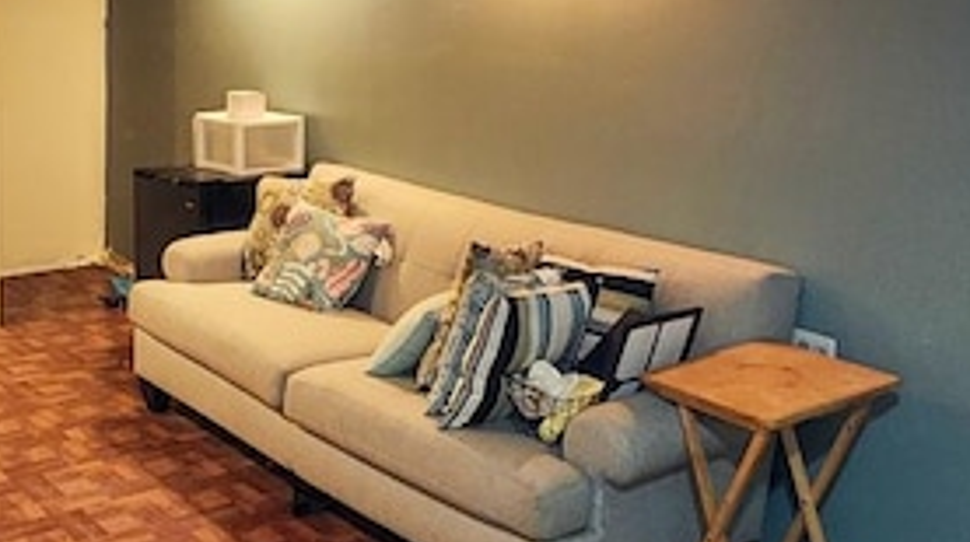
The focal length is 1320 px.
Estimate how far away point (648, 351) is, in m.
3.443
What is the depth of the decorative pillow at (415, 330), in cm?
395.3
